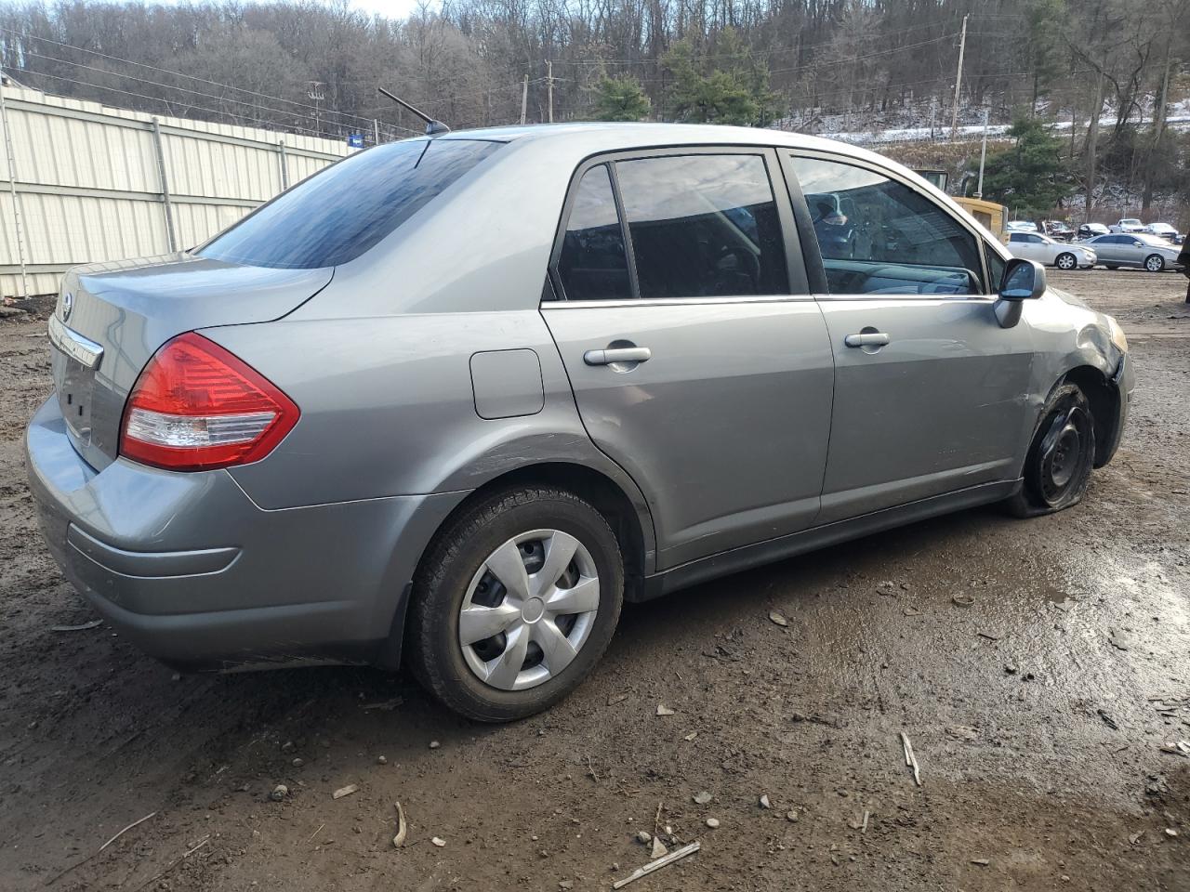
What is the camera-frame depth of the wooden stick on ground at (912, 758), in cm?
248.5
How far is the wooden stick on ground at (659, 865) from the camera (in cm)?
208.1
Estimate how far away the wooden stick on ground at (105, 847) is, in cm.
209.2
